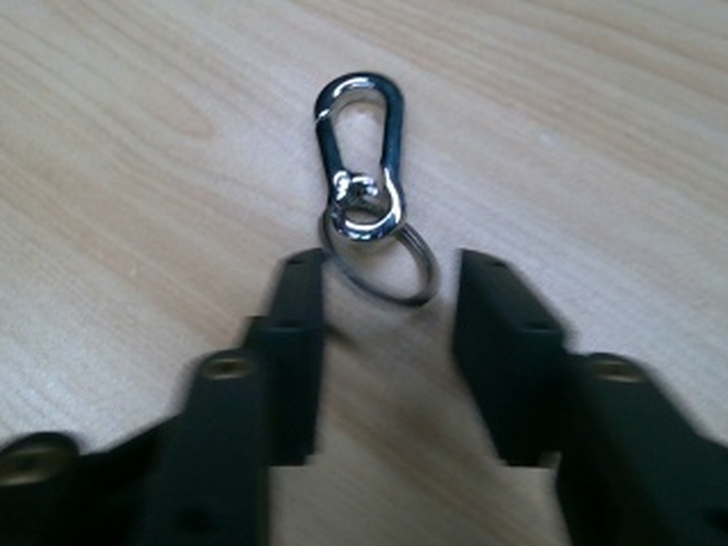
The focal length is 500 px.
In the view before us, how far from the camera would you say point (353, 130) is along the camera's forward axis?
0.421 ft

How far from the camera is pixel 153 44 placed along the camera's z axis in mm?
136

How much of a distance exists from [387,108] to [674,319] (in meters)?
0.09

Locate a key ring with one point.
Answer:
[362, 160]

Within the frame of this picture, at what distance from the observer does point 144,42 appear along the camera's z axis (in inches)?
5.37

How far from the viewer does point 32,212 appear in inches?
4.68

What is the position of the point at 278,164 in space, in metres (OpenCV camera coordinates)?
(-0.022, -0.027, 0.125)

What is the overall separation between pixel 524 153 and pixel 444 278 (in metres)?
0.04

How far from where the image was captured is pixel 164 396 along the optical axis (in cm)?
10.5

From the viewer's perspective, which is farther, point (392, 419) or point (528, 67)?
point (528, 67)

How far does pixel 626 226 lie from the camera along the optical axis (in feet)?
0.40

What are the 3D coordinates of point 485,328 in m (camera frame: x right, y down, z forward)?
(0.020, 0.009, 0.080)

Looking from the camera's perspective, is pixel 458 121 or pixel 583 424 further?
pixel 458 121

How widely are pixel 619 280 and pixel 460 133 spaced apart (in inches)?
2.09

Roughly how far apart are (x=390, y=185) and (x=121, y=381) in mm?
76

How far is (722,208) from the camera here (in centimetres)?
12.4

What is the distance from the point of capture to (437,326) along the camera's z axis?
112 mm

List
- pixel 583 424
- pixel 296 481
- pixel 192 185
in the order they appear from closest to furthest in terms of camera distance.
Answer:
pixel 583 424
pixel 296 481
pixel 192 185
